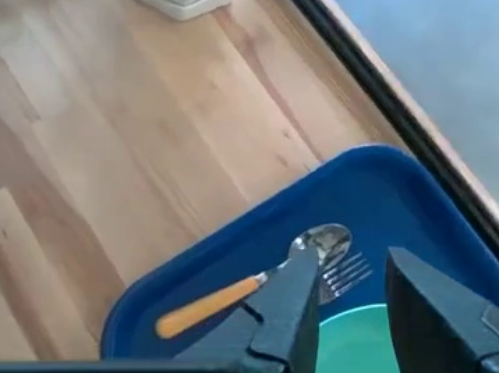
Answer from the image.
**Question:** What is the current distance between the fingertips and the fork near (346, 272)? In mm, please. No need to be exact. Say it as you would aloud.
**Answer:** three hundred forty-two millimetres

